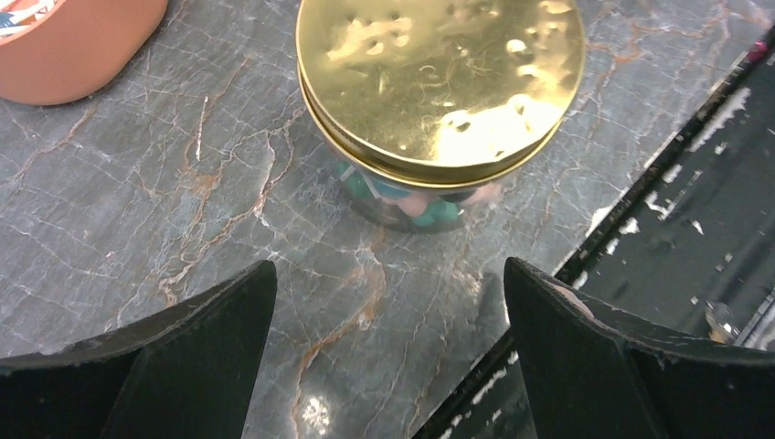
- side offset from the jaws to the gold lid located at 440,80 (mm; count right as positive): 14
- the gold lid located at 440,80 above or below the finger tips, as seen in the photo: above
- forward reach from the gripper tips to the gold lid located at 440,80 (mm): 14
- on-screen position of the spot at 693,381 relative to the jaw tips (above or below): below
